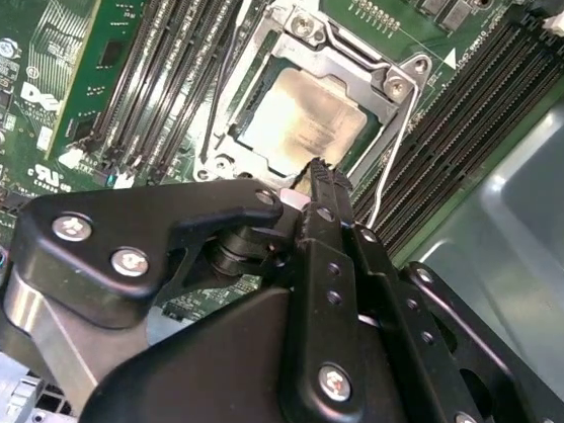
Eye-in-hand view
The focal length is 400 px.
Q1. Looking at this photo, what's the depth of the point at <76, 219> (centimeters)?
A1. 7.3

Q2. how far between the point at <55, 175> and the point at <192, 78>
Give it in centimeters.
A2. 8.7

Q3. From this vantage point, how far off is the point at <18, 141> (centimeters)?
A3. 18.7

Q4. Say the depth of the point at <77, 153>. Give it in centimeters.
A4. 17.0

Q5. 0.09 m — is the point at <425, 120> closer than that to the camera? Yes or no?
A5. No.

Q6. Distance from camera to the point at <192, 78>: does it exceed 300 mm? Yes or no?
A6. No.

